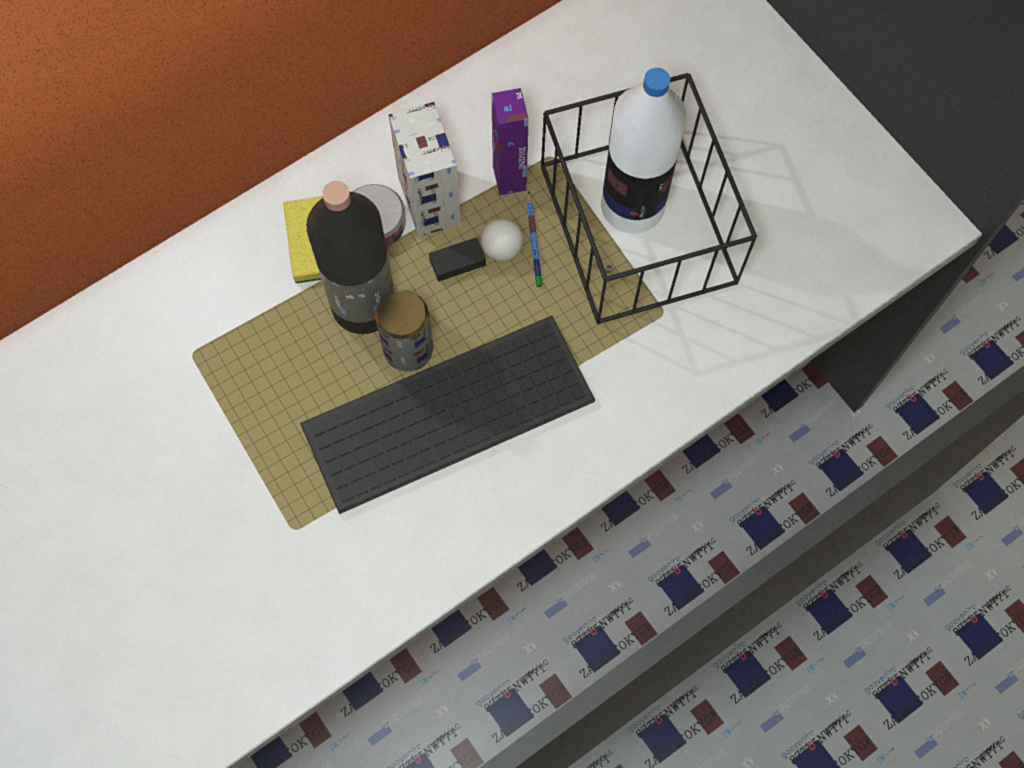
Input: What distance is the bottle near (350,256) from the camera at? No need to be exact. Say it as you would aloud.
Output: One hundred fifty-three centimetres
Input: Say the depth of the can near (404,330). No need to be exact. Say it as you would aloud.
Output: One hundred sixty-two centimetres
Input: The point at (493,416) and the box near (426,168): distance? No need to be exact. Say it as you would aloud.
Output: Thirty-two centimetres
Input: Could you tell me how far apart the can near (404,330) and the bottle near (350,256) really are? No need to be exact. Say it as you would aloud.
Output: Thirteen centimetres
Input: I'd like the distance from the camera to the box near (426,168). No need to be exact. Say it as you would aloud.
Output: One hundred sixty-five centimetres
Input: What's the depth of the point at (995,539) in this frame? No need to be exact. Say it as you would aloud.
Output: Two hundred forty-one centimetres
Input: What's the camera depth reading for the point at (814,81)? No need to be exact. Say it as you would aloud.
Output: One hundred eighty-nine centimetres
